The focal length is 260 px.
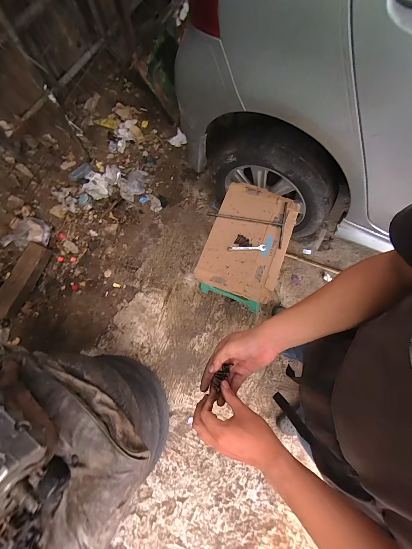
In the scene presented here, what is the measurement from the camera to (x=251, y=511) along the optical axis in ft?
3.643

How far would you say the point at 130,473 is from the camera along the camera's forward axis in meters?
0.714

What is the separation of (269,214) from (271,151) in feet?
0.753

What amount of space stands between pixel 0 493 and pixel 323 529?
55.8 cm

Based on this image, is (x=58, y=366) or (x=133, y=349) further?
(x=133, y=349)

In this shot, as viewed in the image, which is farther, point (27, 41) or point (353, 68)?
point (27, 41)

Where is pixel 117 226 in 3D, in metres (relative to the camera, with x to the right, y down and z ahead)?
(-0.505, -0.272, 1.497)

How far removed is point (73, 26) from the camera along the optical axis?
120.8 centimetres

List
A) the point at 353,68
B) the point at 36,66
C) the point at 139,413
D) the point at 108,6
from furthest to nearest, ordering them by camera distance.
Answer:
the point at 108,6 > the point at 36,66 > the point at 139,413 > the point at 353,68

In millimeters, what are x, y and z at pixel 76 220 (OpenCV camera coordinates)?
(-735, -305, 1481)

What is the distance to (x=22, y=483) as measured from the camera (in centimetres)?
52.2

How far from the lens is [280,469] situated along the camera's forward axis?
0.363 metres

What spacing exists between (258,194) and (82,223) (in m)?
1.020

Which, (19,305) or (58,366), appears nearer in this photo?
(58,366)

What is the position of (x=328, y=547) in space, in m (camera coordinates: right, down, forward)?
(0.143, 0.317, 0.304)

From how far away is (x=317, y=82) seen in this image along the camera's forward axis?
79.8cm

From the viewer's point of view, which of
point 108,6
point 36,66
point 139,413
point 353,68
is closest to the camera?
point 353,68

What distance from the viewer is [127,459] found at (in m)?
0.712

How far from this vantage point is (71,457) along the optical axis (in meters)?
0.741

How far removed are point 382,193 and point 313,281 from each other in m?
0.552

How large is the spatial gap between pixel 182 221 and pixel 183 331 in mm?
620

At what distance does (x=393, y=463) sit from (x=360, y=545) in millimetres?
124

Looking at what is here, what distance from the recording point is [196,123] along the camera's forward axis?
1.164 meters
